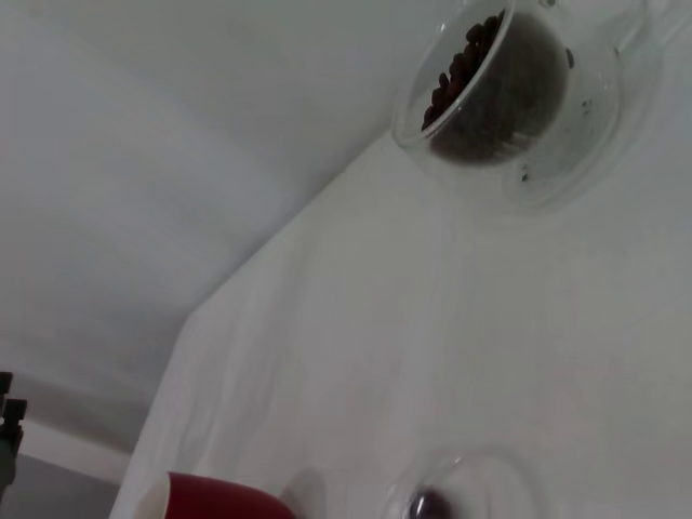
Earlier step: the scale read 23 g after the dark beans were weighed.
<question>How far from the camera would you say the red cup seen at (217,501) is? (in m) Return JSON.</question>
<answer>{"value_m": 0.357}</answer>
<question>Measure how far the spot at (195,265) and the saucer seen at (476,480) are from each other. (in m) Return JSON.</question>
<answer>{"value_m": 0.654}</answer>
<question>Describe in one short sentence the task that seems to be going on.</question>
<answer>Coffee beans seem to be getting moved or poured between containers.</answer>
<question>how far apart the red cup seen at (217,501) and the spot at (500,217)
(in m) Return JSON.</question>
<answer>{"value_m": 0.215}</answer>
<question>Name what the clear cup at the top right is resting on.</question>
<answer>a clear glass saucer</answer>
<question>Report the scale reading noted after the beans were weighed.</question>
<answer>23 g</answer>
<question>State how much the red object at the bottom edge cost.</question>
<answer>can't tell from the photo</answer>
